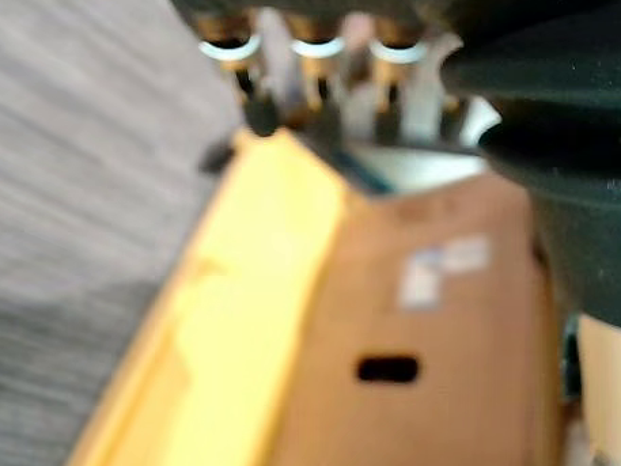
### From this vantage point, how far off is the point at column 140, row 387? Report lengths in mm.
The depth is 406 mm.

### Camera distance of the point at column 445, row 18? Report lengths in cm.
It's about 5.8 cm away.

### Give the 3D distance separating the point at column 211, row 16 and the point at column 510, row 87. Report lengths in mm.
Best guess: 89 mm.

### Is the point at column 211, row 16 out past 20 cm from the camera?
No.

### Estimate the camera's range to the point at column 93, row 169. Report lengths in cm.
The depth is 60.7 cm.

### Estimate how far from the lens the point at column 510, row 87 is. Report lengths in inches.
It's roughly 1.9 in from the lens.

